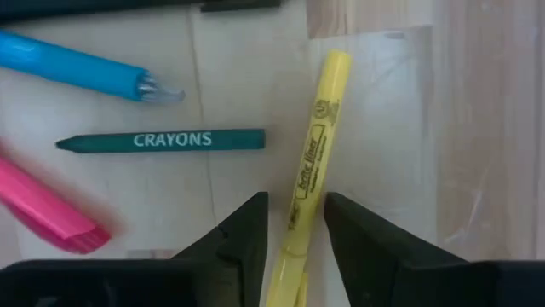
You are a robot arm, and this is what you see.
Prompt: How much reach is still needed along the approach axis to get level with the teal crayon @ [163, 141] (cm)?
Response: 0.5

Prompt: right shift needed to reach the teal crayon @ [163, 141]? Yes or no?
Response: No

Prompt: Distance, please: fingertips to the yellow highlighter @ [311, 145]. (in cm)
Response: 2.4

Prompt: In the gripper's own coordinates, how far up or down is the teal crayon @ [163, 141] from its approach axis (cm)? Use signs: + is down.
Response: -2.4

